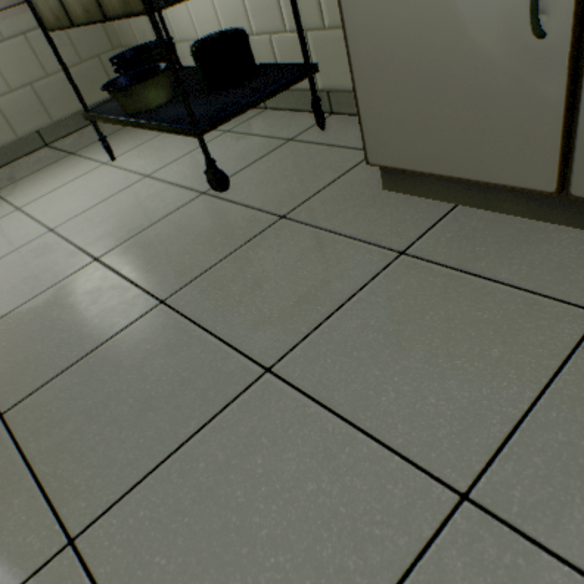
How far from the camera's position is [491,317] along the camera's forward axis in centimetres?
101

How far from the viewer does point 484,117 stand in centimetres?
114

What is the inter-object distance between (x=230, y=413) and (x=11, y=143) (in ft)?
10.00

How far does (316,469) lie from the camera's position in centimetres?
83

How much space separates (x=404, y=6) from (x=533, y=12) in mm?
325

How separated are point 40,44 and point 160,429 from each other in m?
3.15

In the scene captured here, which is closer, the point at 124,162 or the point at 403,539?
the point at 403,539

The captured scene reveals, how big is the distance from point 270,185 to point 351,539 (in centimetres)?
141

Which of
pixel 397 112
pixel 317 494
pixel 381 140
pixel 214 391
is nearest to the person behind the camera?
pixel 317 494

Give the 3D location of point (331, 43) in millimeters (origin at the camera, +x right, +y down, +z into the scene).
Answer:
(173, -1055, 2105)

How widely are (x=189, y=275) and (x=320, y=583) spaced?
1.02m

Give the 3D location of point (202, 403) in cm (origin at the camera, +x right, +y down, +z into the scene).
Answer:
(-20, 25, 104)

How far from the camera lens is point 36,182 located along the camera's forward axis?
2.75 m

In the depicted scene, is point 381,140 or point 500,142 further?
point 381,140

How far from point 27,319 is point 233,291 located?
2.37 ft

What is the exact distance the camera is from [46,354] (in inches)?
53.7

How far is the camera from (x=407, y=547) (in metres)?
0.68

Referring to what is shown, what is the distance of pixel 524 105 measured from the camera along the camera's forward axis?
1.06m

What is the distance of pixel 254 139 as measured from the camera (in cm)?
233

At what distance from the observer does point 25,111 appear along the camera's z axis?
3.24m

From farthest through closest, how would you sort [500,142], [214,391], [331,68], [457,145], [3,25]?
1. [3,25]
2. [331,68]
3. [457,145]
4. [500,142]
5. [214,391]

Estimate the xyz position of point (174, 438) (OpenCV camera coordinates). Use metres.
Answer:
(-0.25, 0.31, 0.98)

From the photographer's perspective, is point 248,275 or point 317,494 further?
point 248,275
